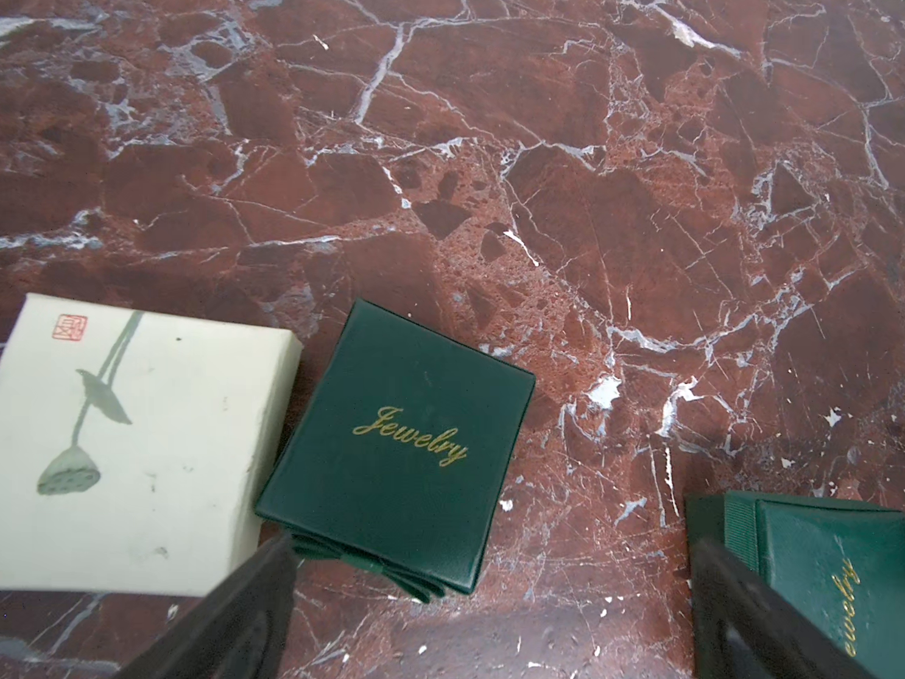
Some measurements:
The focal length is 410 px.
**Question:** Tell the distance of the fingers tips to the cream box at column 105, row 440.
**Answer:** The fingertips are 14.0 centimeters from the cream box at column 105, row 440.

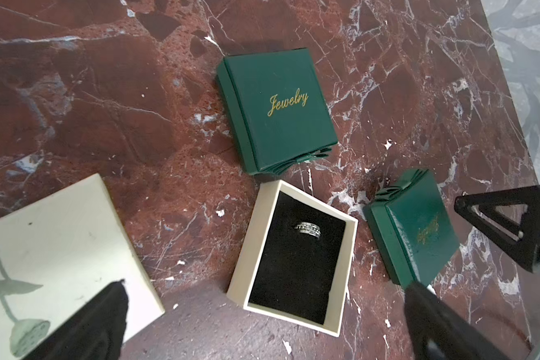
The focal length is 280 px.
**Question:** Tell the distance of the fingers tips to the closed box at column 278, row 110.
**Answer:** The fingertips are 14.3 centimeters from the closed box at column 278, row 110.

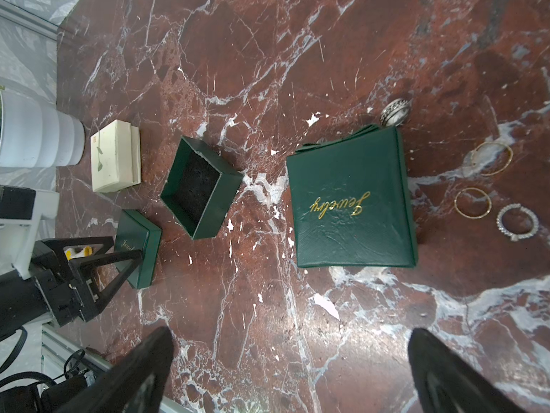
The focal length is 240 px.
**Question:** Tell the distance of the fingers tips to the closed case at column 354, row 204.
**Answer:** The fingertips are 9.7 centimeters from the closed case at column 354, row 204.

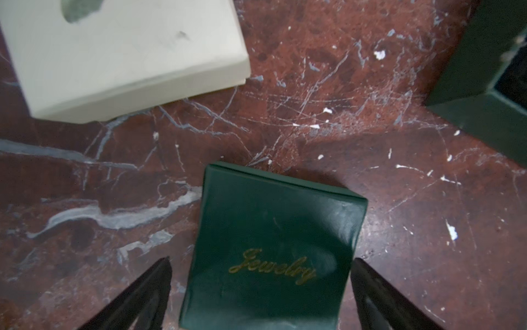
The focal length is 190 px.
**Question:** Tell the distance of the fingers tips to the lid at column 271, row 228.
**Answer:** The fingertips are 2.2 centimeters from the lid at column 271, row 228.

